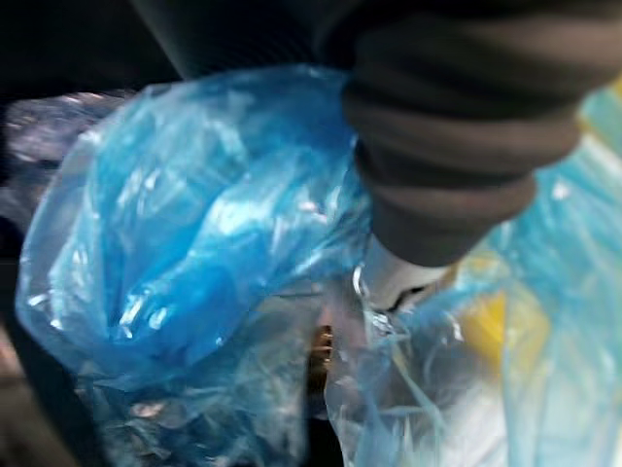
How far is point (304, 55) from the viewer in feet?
0.278

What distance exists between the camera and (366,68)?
0.061 m

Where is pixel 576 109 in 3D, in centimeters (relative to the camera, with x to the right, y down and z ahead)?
(5.5, -2.8, 6.3)

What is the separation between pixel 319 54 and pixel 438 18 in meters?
0.037

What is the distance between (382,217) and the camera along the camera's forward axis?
9.2 cm

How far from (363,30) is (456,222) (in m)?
0.050

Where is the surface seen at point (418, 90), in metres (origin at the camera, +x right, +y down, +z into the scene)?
(0.023, -0.035, 0.068)

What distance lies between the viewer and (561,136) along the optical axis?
62 mm

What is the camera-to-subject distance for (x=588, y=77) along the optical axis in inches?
2.26

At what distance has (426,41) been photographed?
66mm

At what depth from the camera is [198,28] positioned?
0.082 meters

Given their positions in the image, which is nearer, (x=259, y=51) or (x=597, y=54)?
(x=597, y=54)

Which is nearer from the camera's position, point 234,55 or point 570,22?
point 570,22

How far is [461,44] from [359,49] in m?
0.036

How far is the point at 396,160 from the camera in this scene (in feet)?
0.249

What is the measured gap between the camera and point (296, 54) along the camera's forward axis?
0.273 ft

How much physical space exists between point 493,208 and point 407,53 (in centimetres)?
3.9

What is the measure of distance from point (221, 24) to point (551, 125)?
8.5 centimetres

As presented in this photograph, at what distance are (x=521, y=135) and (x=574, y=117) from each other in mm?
12

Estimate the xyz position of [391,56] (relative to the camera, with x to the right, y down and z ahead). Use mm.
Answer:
(15, -38, 61)

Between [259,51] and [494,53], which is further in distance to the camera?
[259,51]
